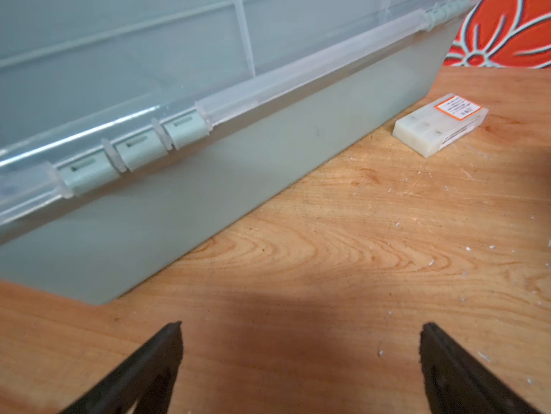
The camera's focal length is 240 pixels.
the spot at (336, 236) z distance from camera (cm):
19.5
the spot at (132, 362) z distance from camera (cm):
7.4
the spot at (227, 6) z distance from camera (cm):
10.2
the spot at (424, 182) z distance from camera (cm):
21.7
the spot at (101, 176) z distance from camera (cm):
10.0
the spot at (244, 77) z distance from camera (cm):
12.2
